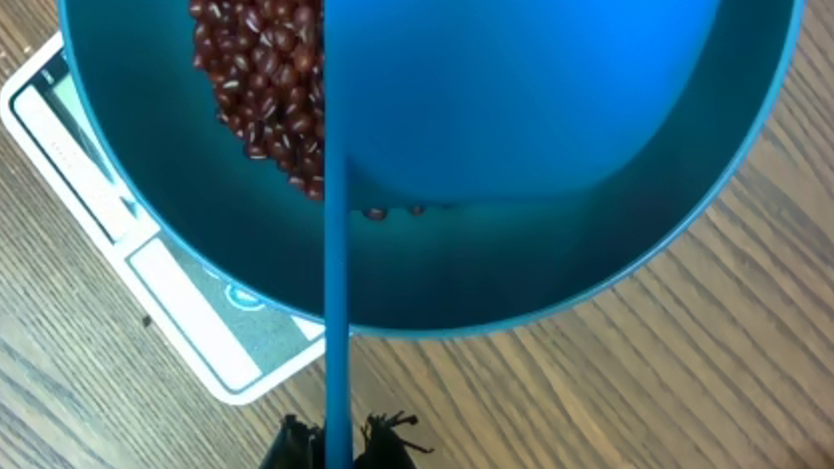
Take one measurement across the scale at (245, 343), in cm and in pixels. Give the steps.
Actual size ≈ 15.2 cm
Edges: (11, 76), (284, 378)
Size in pixels = sqrt((284 - 11)^2 + (378 - 76)^2) = 407 px
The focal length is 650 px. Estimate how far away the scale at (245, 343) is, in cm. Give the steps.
Distance from the camera = focal length * actual size / size in pixels = 650 * 15.2 / 407 = 24.3 cm
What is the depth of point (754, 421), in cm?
25.1
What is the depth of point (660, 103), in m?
0.163
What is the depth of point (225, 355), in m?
0.246
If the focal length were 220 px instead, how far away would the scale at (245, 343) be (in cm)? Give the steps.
Distance from the camera = focal length * actual size / size in pixels = 220 * 15.2 / 407 = 8.2 cm
